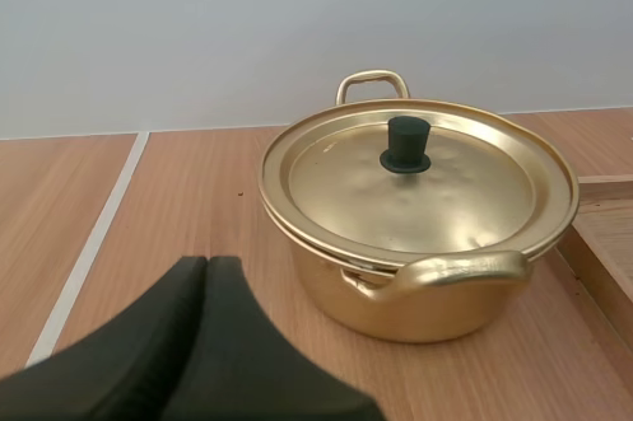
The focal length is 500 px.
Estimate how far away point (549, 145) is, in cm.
28.2
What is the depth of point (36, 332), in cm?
28.8
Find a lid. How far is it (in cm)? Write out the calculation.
Position in the image: (387, 183)
Opposite edges: (285, 132), (553, 242)
Size in the image = √((553 − 285)² + (242 − 132)²) = 290 px
Physical size ≈ 16.9 cm
Depth = focal length × physical size ÷ size in the image = 500 × 16.9 ÷ 290 = 29.1 cm
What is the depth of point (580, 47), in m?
0.449
